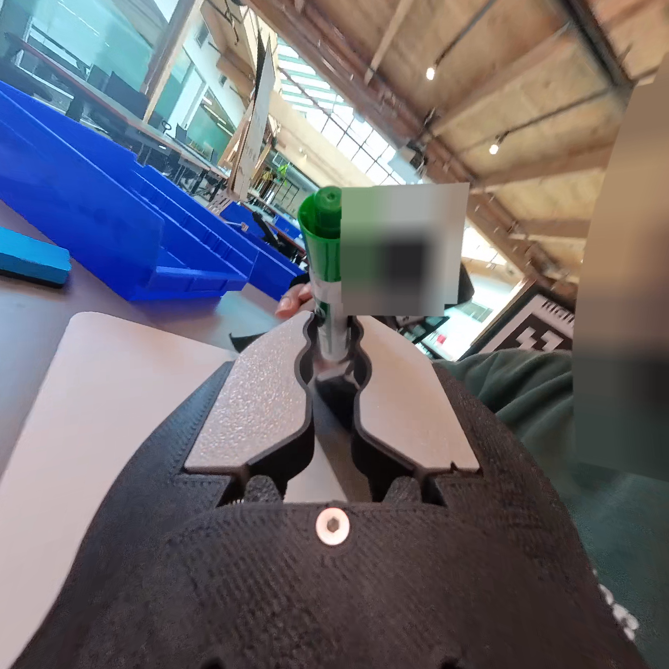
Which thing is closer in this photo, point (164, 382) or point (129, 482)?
point (129, 482)

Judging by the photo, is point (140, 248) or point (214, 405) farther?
point (140, 248)

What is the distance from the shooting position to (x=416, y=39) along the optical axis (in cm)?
335.9

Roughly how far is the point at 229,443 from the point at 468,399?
0.217 ft

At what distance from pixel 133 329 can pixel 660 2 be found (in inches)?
138.55

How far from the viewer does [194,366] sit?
286 millimetres

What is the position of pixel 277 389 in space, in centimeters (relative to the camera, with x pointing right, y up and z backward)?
(-1.7, -1.6, -8.4)

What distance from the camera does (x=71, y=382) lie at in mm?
191

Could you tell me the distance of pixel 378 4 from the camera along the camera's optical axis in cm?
329.1

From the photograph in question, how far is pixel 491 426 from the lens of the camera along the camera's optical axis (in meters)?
0.073

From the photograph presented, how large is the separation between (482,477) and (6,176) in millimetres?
502

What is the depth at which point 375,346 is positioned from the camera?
0.339ft

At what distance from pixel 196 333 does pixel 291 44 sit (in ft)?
18.282

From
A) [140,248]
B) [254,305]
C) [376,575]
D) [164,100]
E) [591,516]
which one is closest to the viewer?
[376,575]

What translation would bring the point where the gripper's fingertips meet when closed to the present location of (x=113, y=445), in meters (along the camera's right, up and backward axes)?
(-0.138, -0.078, -0.031)

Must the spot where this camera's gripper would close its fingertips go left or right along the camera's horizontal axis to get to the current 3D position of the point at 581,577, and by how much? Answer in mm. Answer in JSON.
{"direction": "right", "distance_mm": 42}

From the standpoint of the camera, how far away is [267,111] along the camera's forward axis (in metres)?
1.077

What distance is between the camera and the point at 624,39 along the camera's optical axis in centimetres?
206.0

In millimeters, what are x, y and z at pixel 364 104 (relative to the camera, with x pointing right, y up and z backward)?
(473, 3577, -4356)

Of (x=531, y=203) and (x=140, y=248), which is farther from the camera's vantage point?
(x=531, y=203)

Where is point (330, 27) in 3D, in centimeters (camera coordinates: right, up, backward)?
(-5.2, 433.5, -395.7)

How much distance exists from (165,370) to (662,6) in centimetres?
351.5

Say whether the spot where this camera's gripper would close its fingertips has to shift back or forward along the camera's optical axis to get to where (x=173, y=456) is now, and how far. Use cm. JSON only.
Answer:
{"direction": "back", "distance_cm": 7.9}

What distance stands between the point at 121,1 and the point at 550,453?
7332mm

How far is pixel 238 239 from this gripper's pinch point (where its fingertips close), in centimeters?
39.9

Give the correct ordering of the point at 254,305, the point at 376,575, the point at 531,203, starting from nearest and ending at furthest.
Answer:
the point at 376,575 → the point at 254,305 → the point at 531,203

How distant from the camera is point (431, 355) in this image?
15.284 feet
